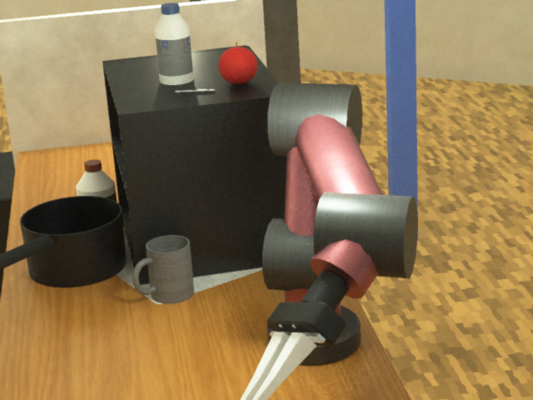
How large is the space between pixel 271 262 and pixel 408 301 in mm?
1719

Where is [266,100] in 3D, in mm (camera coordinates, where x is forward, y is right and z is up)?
(1823, 1, 157)

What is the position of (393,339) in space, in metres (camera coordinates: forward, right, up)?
(3.056, 0.335, -0.368)

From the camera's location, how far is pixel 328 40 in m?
5.445

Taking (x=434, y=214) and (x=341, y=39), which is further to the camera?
(x=341, y=39)

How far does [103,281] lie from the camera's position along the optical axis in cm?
191.4

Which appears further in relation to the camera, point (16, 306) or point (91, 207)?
point (91, 207)

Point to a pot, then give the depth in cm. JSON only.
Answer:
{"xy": [73, 250], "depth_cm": 187.2}

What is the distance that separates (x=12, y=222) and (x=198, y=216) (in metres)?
0.479

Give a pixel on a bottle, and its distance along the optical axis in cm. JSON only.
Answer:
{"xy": [173, 47], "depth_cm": 189.6}

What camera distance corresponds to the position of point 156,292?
5.984 feet

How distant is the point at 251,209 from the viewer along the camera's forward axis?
1.884m

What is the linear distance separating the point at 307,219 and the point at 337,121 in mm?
141

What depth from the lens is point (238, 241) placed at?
190.0 centimetres

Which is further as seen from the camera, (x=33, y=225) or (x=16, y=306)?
(x=33, y=225)

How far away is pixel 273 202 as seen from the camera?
6.194ft

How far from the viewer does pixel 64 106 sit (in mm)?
2533

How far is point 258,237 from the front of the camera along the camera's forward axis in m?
1.904

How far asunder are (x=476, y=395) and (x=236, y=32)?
1.040 meters
